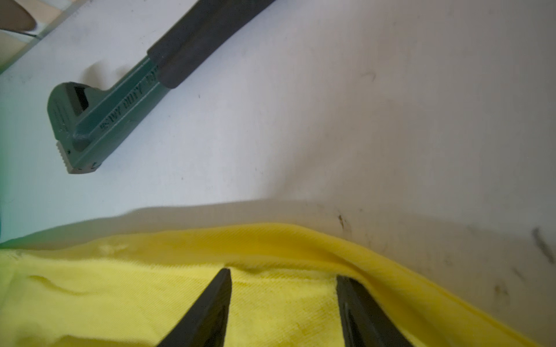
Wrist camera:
Input: Which horizontal and vertical shift centers the end effector on the dark green wrench located at column 120, row 110?
A: left 10.9 cm and down 6.1 cm
B: left 10.9 cm and up 6.1 cm
C: right 10.9 cm and up 6.1 cm
D: right 10.9 cm and down 6.1 cm
Output: B
Input: What's the left/right, up/down, in/out move that gets the jaws onto the trousers located at column 120, row 294?
A: left 12.3 cm, down 5.8 cm and forward 3.1 cm
B: right 12.3 cm, up 5.8 cm and forward 3.1 cm
C: right 12.3 cm, down 5.8 cm and forward 3.1 cm
D: left 12.3 cm, up 5.8 cm and forward 3.1 cm
Output: A
Input: Please tell me the depth of the dark green wrench located at column 120, row 110 as seen from the camera.
A: 6.6 cm
B: 26.1 cm
C: 13.1 cm
D: 52.0 cm
Output: C
